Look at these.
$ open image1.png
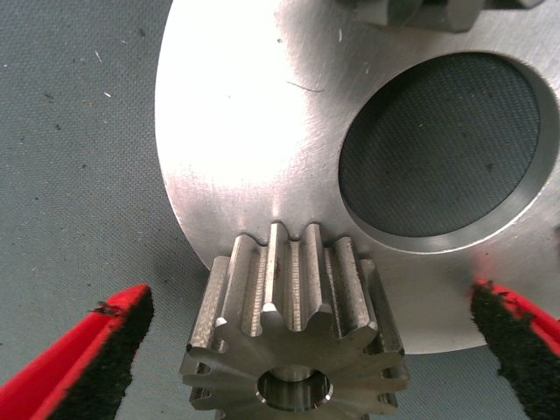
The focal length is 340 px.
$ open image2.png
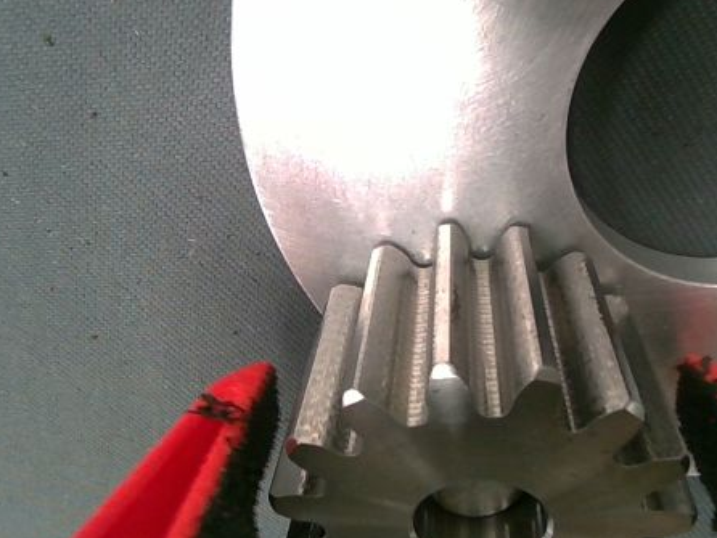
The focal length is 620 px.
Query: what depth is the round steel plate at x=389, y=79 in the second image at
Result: 7.5 cm from the camera.
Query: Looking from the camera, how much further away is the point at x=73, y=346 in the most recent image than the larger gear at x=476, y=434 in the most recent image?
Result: Around 5.0 cm deeper.
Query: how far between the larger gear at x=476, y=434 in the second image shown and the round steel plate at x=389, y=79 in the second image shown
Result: My estimate is 4.4 cm.
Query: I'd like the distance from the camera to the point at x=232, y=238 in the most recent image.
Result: That's 10.2 cm.
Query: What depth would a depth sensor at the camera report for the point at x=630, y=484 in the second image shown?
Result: 7.3 cm.
